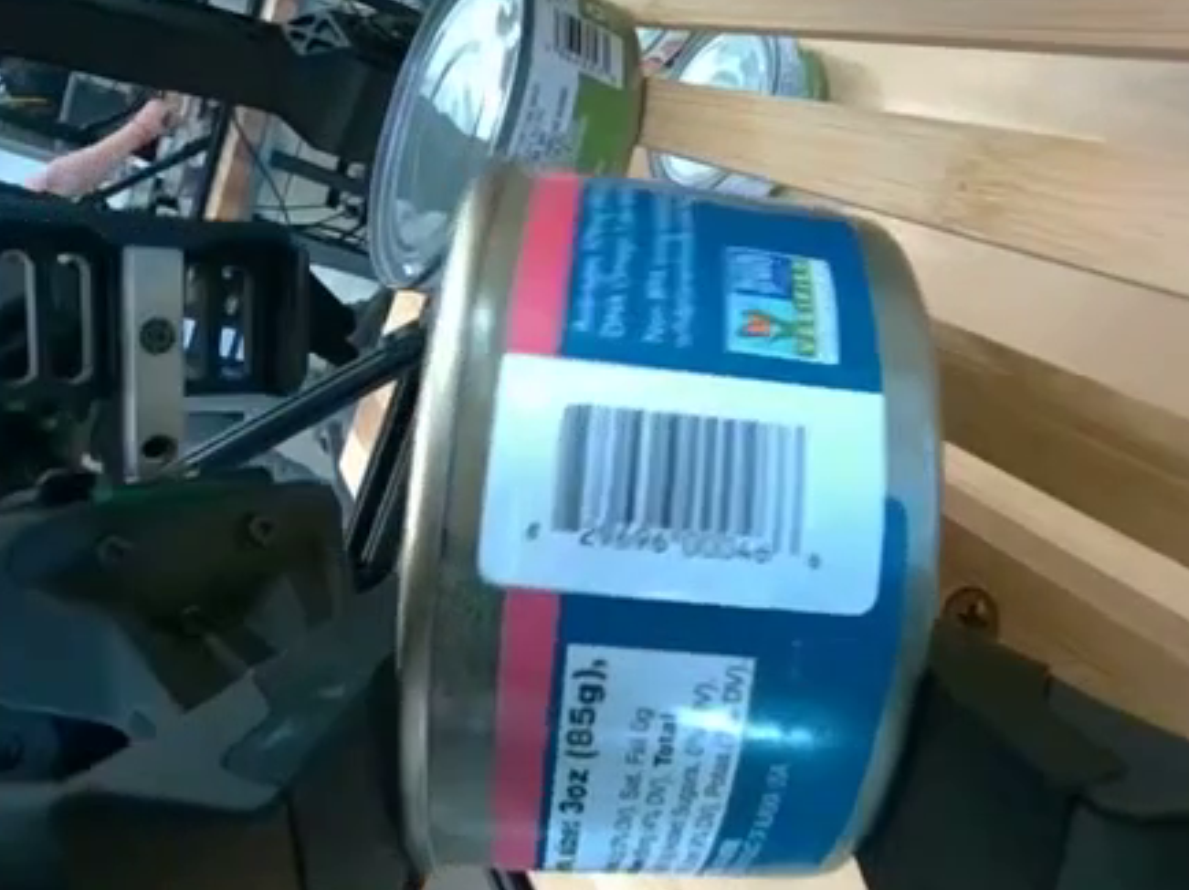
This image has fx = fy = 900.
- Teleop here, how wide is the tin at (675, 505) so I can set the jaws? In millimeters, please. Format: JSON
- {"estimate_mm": 45}
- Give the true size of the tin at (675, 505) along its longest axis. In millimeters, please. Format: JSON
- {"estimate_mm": 67}
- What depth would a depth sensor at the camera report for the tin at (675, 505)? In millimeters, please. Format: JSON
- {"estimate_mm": 74}
